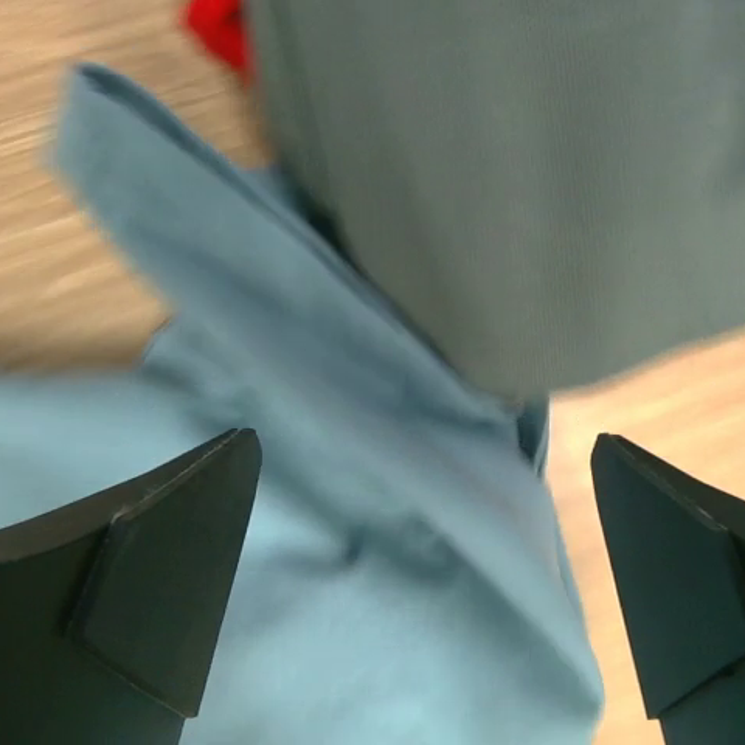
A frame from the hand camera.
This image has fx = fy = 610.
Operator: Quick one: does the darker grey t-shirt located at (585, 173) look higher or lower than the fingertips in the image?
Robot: Higher.
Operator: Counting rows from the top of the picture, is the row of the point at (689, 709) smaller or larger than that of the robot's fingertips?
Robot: Larger.
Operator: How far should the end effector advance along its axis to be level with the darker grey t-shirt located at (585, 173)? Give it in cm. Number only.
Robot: 7.1
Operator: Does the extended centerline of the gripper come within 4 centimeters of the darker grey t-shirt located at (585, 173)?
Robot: No.
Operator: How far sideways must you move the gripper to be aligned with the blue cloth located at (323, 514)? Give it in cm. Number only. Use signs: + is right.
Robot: -4.1
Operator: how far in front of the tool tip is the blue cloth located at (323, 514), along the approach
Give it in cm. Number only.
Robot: 2.9
